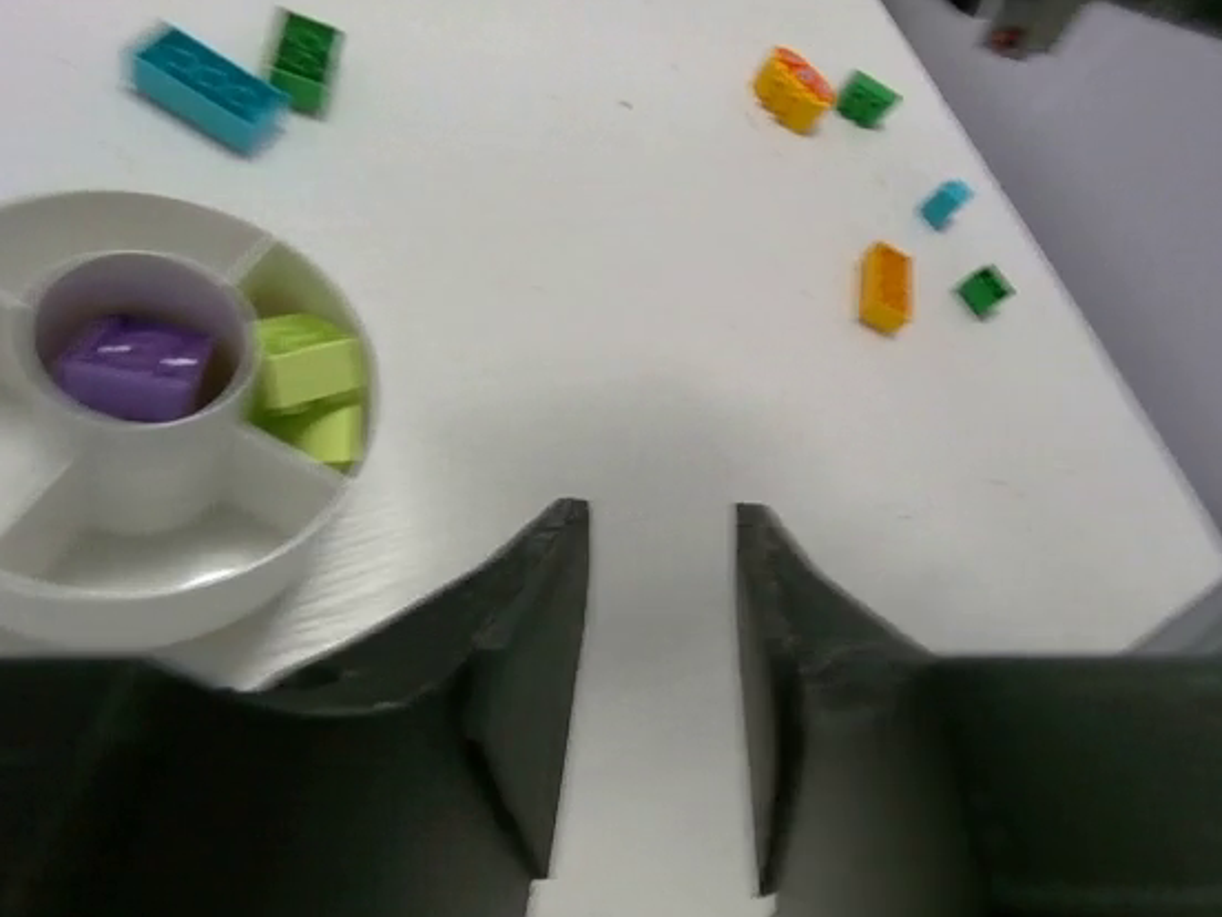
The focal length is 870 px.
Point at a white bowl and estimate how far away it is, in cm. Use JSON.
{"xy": [149, 534], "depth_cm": 32.0}
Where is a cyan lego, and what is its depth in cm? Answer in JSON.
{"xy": [184, 78], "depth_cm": 42.3}
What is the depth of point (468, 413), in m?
0.436
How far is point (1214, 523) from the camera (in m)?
0.775
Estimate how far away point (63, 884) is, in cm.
3.1
